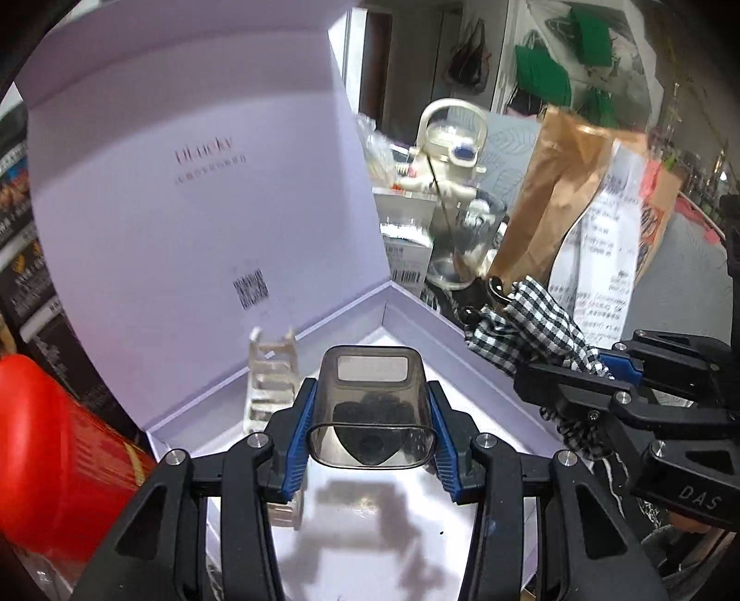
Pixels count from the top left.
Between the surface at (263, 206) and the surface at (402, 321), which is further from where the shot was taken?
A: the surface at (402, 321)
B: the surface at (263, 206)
A: the surface at (402, 321)
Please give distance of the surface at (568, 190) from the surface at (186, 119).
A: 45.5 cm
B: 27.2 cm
B: 27.2 cm
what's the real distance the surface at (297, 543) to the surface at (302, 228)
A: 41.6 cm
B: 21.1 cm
B: 21.1 cm
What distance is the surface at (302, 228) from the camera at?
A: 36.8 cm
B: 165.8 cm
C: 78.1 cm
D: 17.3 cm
D: 17.3 cm
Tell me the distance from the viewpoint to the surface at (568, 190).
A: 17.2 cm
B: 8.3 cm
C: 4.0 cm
A: 17.2 cm
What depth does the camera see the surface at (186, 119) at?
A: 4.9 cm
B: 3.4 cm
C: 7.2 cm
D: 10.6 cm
D: 10.6 cm
